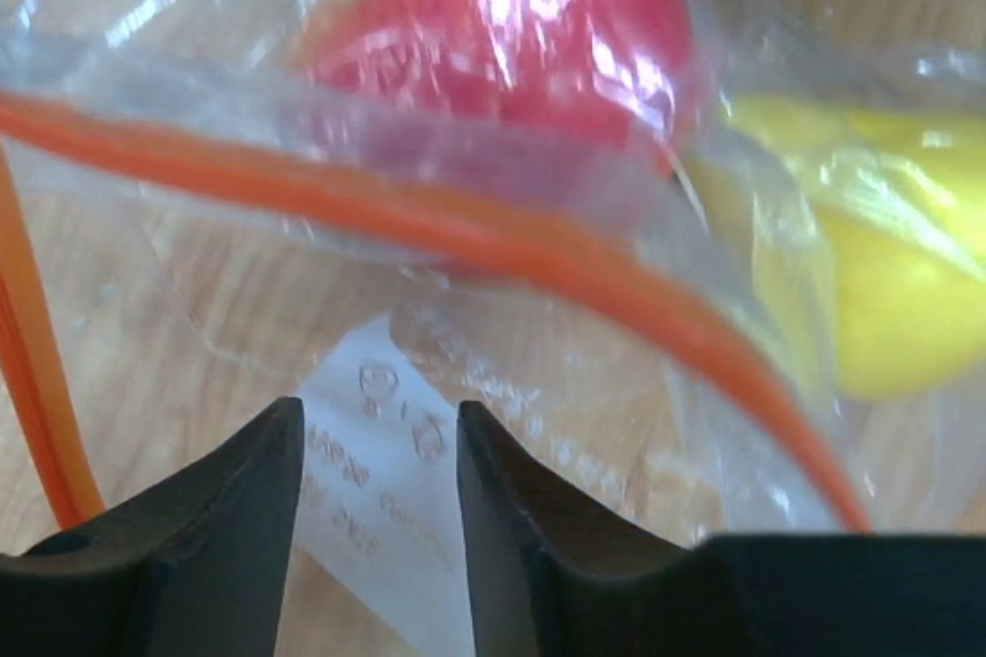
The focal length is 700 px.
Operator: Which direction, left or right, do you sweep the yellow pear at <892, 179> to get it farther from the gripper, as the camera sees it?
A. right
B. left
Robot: A. right
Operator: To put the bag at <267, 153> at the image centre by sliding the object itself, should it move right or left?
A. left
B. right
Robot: B. right
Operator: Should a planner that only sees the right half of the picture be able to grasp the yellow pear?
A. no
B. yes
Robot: B. yes
